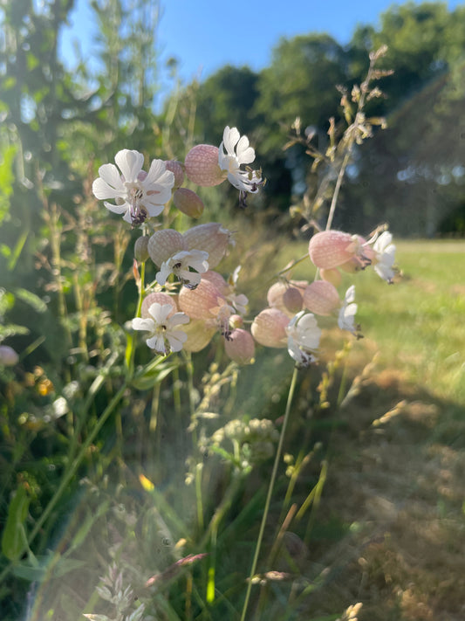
how wide would u say the pink seed pod seen at (208,241) is
Answer: 0.012 m
I'm about to grab the green leaf seen at (153,376). How wide is it?
Answer: 0.006 m
Say which is nearer to the lens: the green leaf seen at (153,376) or the white flower seen at (133,187).
Answer: the white flower
I'm curious how wide the white flower seen at (133,187) is.
Answer: 0.018 m
Estimate depth: the pink seed pod seen at (208,241).
Answer: 0.176 m
